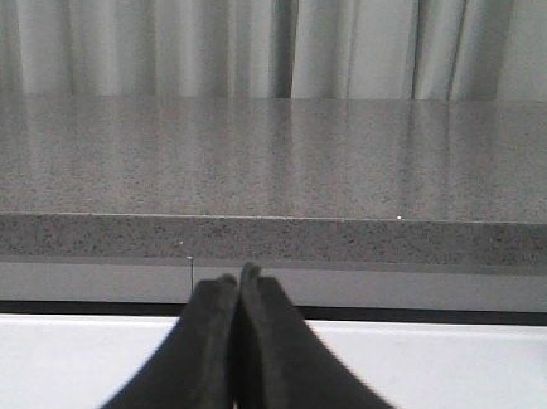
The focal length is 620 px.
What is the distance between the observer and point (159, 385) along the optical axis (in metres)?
0.080

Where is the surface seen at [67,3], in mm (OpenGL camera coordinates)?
(-376, 368, -1098)

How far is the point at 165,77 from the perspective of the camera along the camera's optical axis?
3.698 feet

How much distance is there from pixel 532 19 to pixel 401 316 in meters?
0.776

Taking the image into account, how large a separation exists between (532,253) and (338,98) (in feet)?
2.188

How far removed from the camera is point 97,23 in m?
1.079

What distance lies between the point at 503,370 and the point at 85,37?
912mm

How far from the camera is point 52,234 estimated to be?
0.523 m

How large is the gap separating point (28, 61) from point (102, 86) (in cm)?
13.9

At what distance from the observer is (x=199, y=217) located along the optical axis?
0.522 meters

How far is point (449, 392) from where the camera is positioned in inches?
18.30

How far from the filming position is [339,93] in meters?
1.140

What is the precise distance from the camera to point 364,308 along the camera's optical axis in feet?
1.845

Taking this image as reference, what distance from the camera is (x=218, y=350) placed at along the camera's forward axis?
9.2 centimetres

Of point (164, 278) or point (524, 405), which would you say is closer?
point (524, 405)

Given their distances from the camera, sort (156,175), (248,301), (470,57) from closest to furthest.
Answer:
1. (248,301)
2. (156,175)
3. (470,57)

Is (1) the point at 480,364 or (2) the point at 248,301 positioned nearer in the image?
(2) the point at 248,301

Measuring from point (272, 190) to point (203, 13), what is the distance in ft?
1.935

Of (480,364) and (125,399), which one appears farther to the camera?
(480,364)

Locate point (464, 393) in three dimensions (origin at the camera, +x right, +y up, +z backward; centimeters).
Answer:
(13.7, -13.6, -46.5)

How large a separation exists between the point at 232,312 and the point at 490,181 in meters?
0.570

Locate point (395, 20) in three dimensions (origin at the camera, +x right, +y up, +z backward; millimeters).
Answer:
(207, 314, -1060)

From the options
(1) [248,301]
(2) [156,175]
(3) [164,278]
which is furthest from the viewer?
(2) [156,175]
